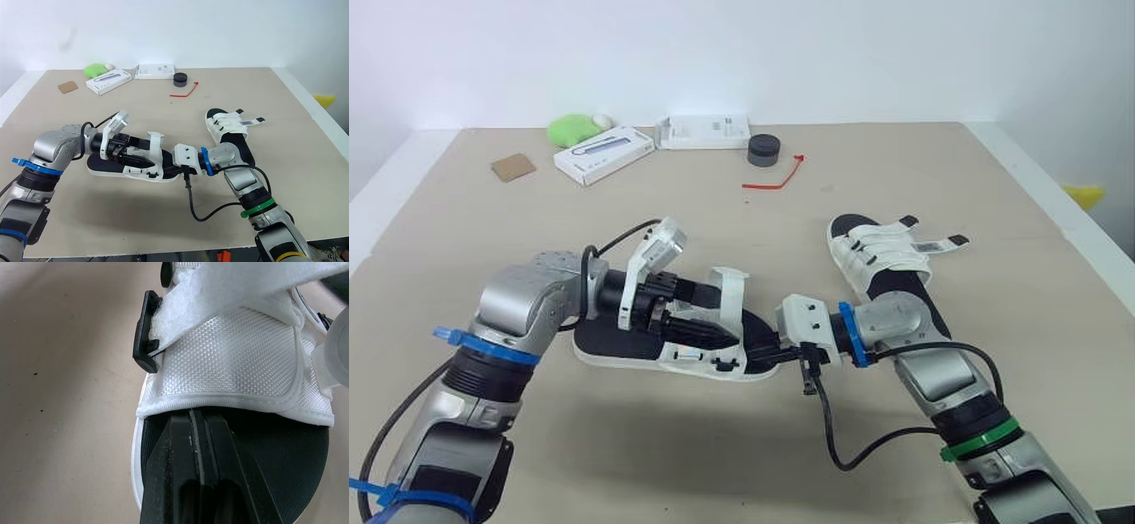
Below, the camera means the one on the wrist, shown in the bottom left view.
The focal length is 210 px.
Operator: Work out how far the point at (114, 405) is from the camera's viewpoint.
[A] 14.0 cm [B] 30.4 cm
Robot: A
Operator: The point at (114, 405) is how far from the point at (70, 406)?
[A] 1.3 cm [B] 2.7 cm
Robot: B
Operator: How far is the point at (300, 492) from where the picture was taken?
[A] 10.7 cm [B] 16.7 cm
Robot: A
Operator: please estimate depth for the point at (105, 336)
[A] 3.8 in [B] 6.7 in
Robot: B
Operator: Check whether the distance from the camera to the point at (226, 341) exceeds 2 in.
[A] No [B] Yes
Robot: B
